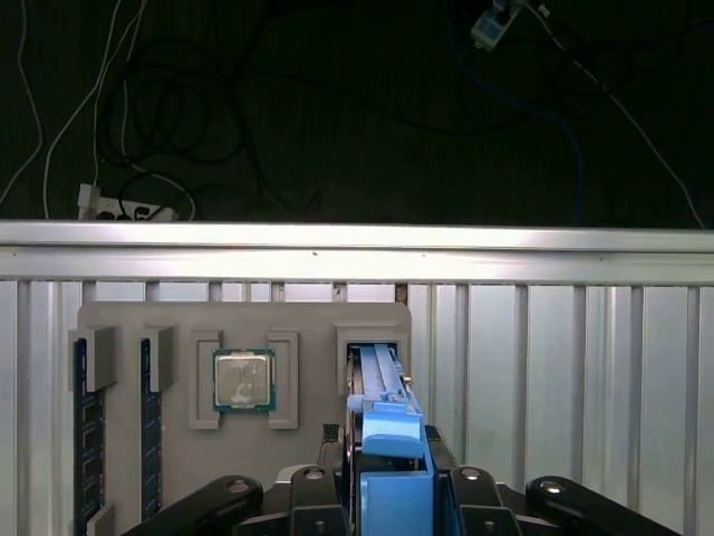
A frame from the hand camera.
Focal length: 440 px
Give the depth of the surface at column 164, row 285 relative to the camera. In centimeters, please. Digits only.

27.9

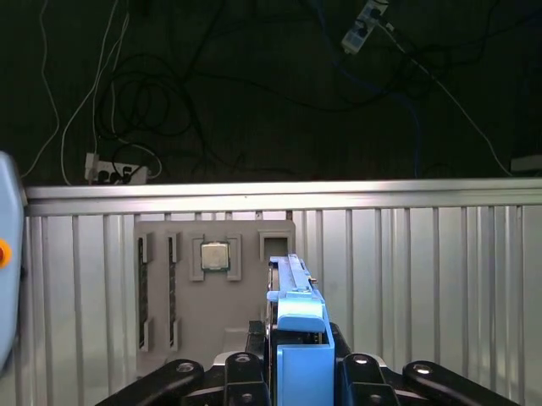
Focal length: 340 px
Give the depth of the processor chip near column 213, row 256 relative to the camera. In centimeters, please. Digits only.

42.1

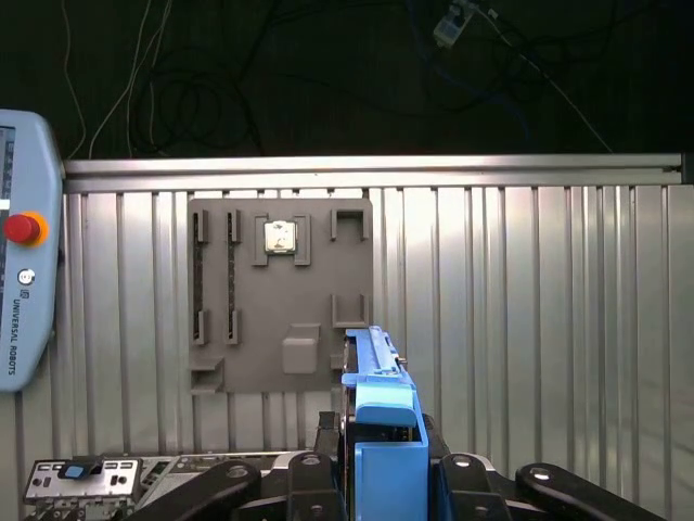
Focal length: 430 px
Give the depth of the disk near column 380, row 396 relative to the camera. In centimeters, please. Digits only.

12.5

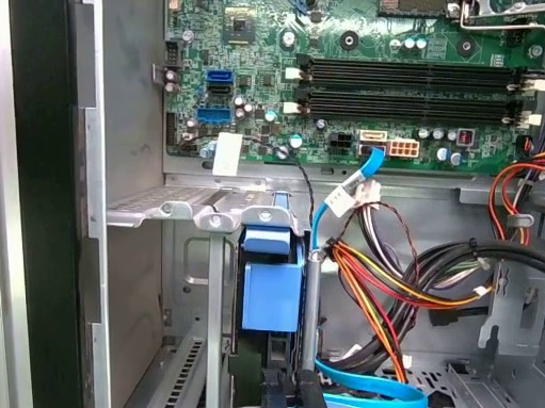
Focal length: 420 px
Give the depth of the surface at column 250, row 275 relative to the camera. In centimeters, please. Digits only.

15.5

